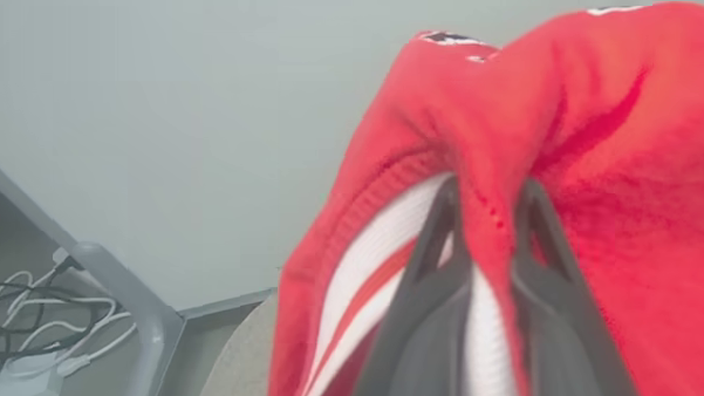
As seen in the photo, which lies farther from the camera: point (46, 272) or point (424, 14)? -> point (46, 272)
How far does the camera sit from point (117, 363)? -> approx. 42.1 in
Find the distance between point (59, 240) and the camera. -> approx. 32.3 in
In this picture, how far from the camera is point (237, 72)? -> approx. 24.3 in
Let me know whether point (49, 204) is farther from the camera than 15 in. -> yep
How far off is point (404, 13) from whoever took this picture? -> approx. 21.7 in
